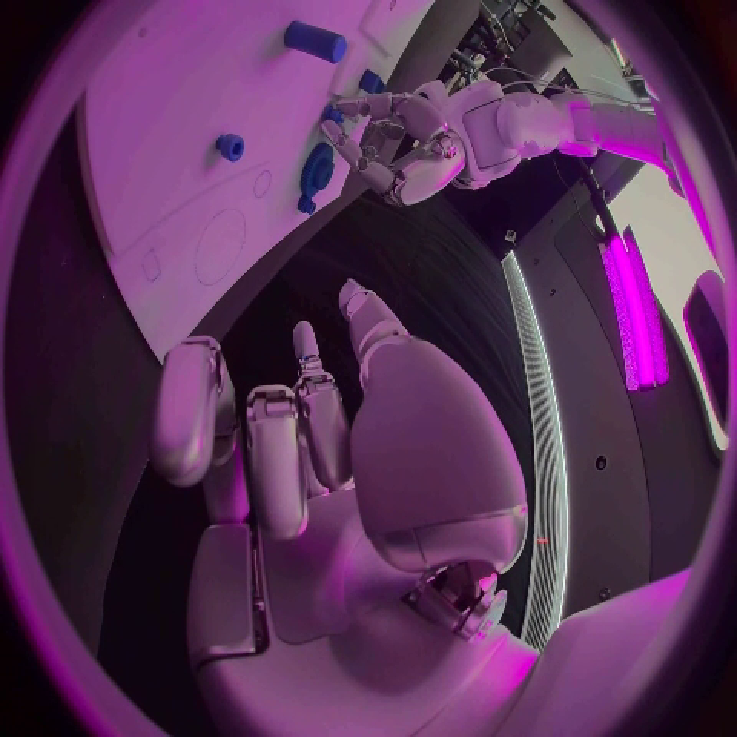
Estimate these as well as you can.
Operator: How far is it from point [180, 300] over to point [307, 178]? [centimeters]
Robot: About 17.7 centimeters, straight-line.
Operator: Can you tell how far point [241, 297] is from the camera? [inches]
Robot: Maybe 9.6 inches.
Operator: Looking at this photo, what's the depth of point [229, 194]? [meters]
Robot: About 0.122 meters from the camera.
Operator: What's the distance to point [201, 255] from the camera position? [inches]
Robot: The camera is 5.1 inches from point [201, 255].
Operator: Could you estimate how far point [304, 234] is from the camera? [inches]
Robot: Estimated at 13.4 inches.
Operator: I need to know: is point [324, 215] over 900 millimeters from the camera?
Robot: no
